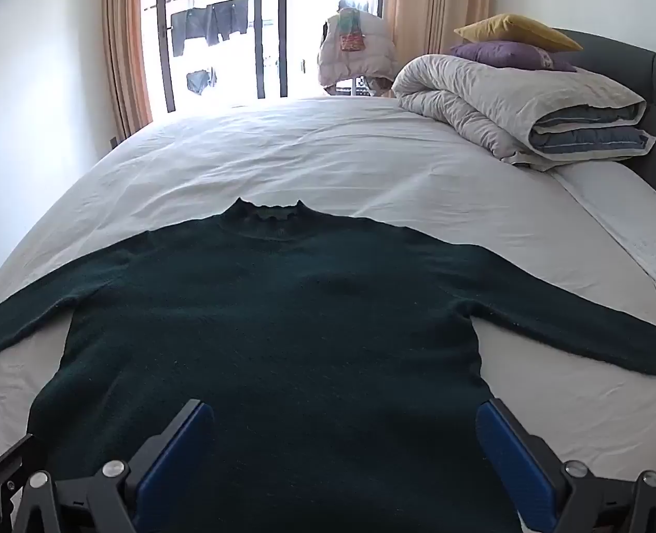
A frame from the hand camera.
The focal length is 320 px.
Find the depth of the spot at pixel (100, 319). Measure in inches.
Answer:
roughly 12.7in
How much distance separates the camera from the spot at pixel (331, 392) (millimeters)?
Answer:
roughly 265mm
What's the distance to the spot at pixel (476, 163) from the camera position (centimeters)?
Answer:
roughly 77.1cm
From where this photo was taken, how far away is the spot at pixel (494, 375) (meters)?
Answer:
roughly 0.284m
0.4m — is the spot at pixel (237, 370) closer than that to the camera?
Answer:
yes
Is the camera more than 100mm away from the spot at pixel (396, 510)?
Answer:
yes
